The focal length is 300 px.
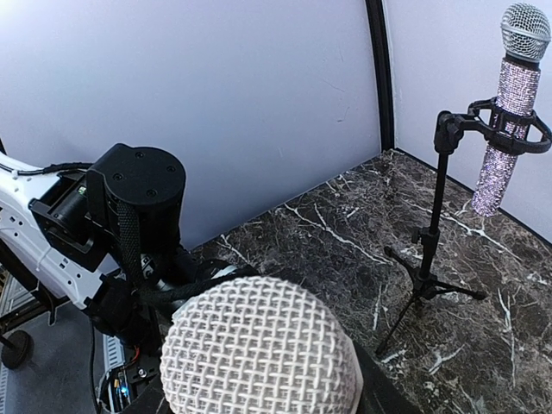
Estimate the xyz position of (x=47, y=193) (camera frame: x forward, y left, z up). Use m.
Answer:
(0.225, 0.208, 0.013)

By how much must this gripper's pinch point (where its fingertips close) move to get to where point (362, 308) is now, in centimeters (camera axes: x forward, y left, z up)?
(34.3, -15.1, -10.8)

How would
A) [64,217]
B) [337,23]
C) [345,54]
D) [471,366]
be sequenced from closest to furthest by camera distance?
[64,217]
[471,366]
[337,23]
[345,54]

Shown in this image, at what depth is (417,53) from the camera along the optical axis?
0.55m

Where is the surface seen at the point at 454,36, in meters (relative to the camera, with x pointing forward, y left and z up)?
(0.435, -0.369, 0.338)

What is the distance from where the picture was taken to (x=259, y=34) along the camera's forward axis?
20.52 inches

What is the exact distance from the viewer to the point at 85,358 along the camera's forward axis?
1.512 feet

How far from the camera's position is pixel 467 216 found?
0.51m

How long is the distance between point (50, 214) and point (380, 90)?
2.489 ft

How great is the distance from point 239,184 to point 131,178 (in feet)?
1.65

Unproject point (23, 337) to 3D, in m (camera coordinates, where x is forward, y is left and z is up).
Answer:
(0.505, 0.602, -0.320)

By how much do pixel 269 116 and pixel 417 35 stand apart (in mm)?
390

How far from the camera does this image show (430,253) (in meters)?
0.34

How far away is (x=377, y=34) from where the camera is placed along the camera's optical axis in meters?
0.60

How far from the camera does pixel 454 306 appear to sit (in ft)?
1.27

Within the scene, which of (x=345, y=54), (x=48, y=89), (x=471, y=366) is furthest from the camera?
(x=345, y=54)

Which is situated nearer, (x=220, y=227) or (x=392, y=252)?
(x=392, y=252)

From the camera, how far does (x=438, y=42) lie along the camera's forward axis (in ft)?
1.58

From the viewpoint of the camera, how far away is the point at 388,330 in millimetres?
396

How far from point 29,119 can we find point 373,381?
24.46 inches

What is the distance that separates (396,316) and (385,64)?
1.931 feet

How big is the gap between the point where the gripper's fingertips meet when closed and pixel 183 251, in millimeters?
164

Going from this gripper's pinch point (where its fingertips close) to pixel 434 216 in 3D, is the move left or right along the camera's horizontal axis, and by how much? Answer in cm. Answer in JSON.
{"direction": "right", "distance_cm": 19.2}

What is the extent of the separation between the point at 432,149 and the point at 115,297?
752 mm

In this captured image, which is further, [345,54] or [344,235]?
[345,54]

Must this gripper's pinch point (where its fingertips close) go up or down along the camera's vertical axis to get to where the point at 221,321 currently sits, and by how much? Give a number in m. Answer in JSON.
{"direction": "up", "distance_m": 0.028}
